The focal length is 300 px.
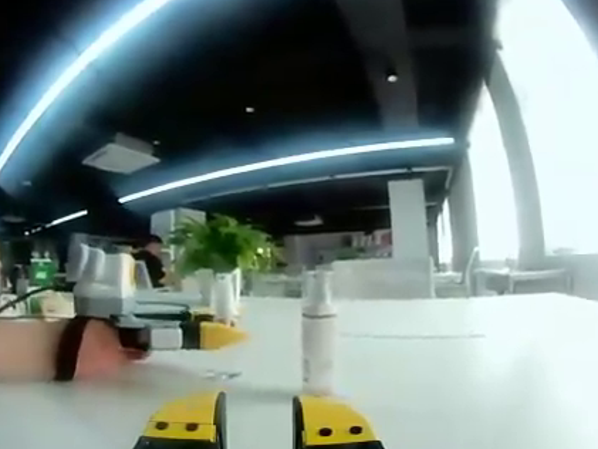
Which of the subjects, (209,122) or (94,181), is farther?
(94,181)

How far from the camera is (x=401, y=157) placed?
14.268ft

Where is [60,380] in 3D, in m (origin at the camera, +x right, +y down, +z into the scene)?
(-0.264, 0.170, 0.222)

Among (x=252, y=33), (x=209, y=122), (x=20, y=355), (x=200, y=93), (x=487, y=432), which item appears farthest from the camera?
(x=209, y=122)

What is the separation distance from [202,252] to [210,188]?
4051 mm

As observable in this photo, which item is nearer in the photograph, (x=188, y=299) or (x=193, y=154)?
(x=188, y=299)

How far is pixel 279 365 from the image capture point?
0.36 metres

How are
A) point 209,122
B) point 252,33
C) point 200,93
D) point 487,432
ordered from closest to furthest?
point 487,432, point 252,33, point 200,93, point 209,122

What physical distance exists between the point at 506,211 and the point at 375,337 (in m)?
2.77

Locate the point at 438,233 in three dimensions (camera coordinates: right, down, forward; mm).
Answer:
(2674, 131, 5337)

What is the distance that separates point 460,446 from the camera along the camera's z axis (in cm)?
14.2

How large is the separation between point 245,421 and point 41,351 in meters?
0.23

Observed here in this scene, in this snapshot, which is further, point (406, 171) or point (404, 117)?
point (406, 171)

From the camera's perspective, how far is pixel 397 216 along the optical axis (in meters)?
4.83

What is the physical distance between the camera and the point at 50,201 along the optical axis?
4073 millimetres

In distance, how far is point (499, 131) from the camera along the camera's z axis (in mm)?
2400

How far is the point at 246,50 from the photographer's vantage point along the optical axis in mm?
2288

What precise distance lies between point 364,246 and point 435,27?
3703 millimetres

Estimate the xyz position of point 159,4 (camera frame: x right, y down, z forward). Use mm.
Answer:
(-800, -1391, 1341)

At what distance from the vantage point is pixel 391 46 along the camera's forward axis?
7.395 ft

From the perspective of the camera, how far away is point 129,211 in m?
4.72

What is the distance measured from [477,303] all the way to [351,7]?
86.62 inches

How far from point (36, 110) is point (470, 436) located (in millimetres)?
3283
